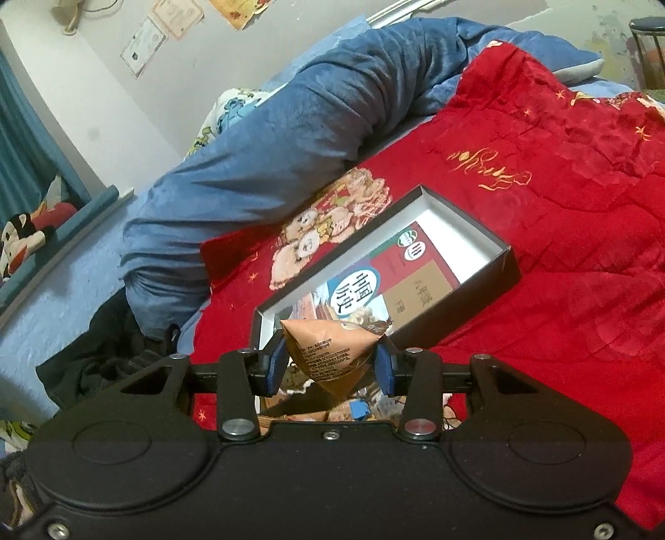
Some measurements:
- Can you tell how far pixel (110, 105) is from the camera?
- 1101 mm.
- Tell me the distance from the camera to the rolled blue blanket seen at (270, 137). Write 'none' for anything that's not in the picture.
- 666 mm.
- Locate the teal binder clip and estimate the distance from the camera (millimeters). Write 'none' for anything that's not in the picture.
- none
